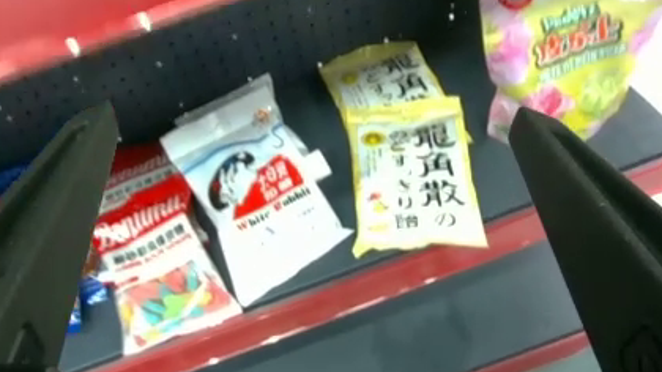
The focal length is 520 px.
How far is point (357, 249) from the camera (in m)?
0.529
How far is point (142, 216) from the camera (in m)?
0.562
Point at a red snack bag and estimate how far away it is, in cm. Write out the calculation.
Location: (172, 297)
Edges: (127, 202), (183, 333)
Size in pixels = √((183 − 127)² + (333 − 202)²) = 142 px
True size ≈ 15.6 cm
Distance = focal length × true size / size in pixels = 520 × 15.6 / 142 = 57.1 cm
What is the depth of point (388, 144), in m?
0.581
